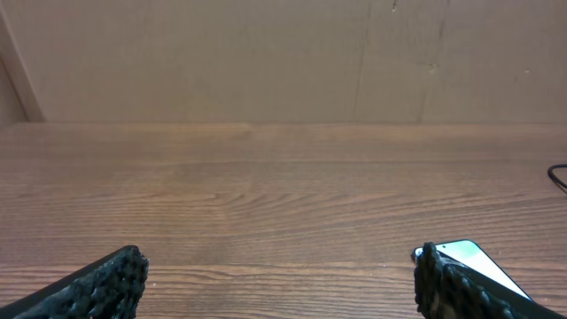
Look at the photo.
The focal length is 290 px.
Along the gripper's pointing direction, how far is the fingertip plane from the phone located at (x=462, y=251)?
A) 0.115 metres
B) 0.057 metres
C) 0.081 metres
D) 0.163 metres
D) 0.163 metres
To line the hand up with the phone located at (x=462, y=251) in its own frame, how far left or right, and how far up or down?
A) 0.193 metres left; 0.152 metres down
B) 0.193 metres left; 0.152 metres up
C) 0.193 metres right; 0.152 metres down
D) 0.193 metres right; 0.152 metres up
C) 0.193 metres right; 0.152 metres down
